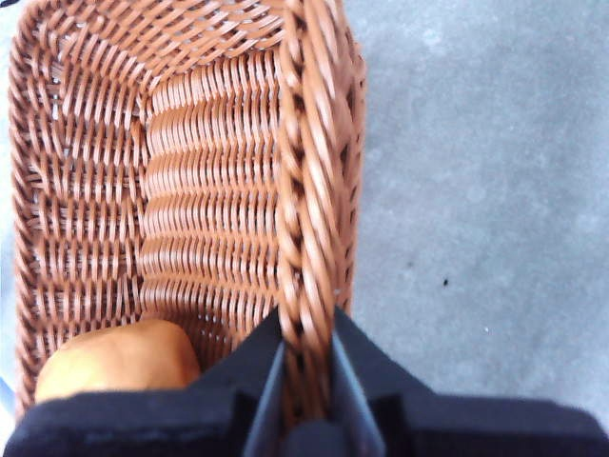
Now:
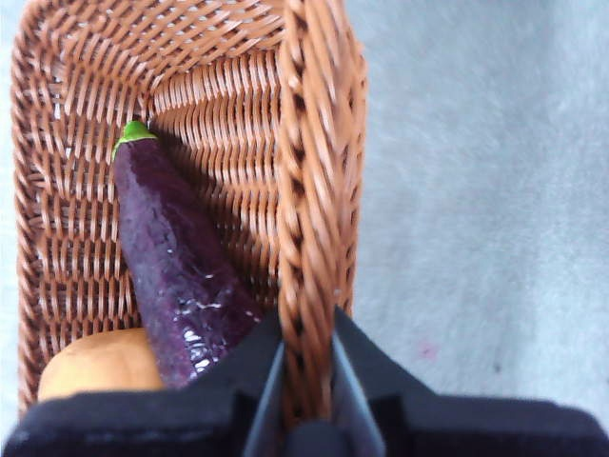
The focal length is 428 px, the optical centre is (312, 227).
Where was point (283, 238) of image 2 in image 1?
moved
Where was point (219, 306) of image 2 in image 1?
moved
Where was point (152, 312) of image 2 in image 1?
moved
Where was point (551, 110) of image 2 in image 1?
out of view
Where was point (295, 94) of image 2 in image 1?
moved
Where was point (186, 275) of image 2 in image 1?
moved
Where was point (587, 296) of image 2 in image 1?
out of view
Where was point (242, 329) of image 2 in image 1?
moved
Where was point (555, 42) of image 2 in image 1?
out of view
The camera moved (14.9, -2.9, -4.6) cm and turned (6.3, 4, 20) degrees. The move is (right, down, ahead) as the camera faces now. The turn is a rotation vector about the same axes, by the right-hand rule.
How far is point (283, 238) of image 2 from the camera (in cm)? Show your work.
Same point in image 1: it moved, so can't triangulate
Depth ≈ 10.3 cm
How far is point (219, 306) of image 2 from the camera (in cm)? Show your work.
Same point in image 1: it moved, so can't triangulate
Depth ≈ 15.5 cm
